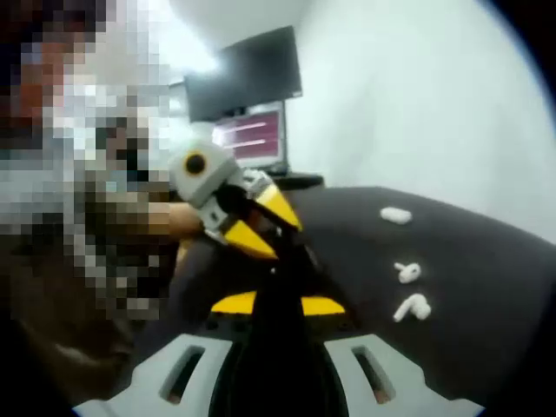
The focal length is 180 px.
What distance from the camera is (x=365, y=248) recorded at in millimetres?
213

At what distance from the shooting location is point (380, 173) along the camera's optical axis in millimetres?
737

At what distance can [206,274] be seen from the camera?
7.08 inches

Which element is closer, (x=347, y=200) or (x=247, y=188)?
(x=247, y=188)

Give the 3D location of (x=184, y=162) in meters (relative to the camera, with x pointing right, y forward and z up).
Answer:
(-0.102, 0.178, 0.052)

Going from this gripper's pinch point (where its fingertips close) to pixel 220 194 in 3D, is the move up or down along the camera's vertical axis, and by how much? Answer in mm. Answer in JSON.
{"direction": "up", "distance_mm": 74}

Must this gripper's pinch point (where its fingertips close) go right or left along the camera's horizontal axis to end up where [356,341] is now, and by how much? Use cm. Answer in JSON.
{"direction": "right", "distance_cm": 2.1}

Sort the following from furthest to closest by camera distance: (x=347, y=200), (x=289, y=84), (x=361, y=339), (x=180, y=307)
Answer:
(x=289, y=84) > (x=347, y=200) > (x=180, y=307) > (x=361, y=339)

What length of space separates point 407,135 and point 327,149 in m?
0.684

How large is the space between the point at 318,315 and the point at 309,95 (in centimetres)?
149.7

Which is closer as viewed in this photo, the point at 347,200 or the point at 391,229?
the point at 391,229

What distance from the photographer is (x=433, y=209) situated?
13.76 inches

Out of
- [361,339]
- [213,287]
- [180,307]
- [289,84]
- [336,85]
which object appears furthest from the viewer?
[336,85]

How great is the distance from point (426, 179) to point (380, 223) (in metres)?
0.403

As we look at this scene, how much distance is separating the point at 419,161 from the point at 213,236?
2.246 feet

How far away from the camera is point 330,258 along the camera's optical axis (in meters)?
0.197

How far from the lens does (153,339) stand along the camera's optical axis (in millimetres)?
85

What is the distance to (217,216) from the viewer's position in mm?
175

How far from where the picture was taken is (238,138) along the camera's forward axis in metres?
0.825

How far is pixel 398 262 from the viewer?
0.166 metres

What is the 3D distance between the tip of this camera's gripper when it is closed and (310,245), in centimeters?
11.2

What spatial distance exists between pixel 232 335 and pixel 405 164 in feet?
2.482

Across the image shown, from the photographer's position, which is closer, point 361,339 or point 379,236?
point 361,339

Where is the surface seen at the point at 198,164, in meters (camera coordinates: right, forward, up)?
(-0.088, 0.185, 0.050)

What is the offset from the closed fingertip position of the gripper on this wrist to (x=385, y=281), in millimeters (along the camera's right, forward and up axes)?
(88, 13, -11)

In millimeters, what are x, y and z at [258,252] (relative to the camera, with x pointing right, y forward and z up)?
(-14, 127, -30)

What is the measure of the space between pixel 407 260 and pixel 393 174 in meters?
0.624
